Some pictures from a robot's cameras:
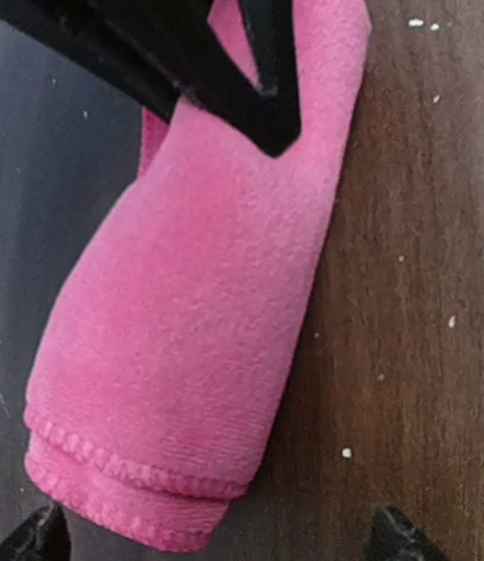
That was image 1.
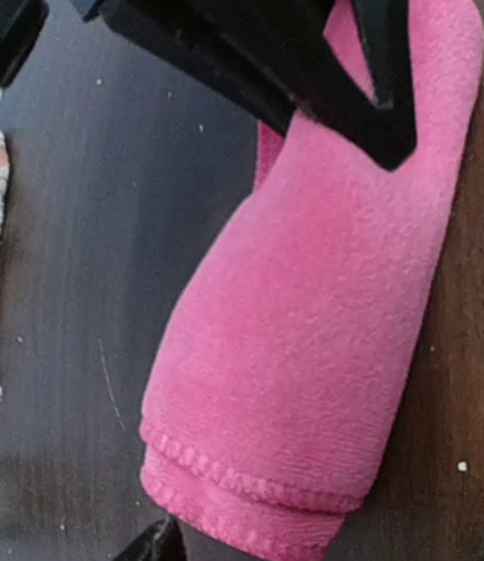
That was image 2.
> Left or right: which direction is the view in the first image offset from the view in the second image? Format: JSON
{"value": "right"}
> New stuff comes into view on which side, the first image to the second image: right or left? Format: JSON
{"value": "left"}
